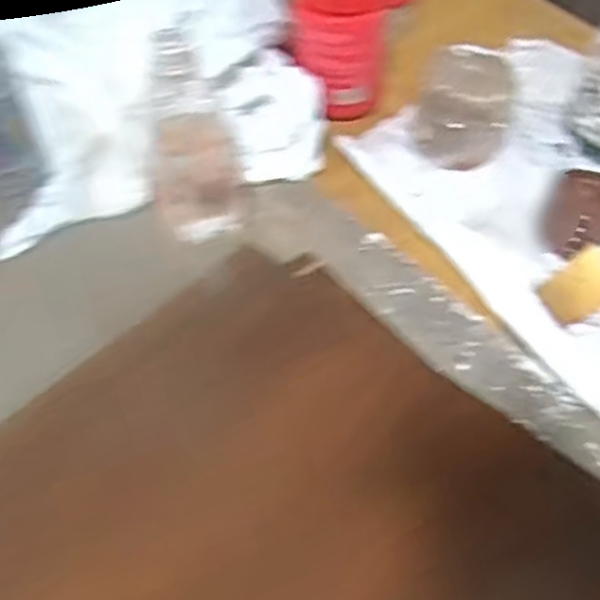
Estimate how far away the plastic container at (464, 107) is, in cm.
68.6
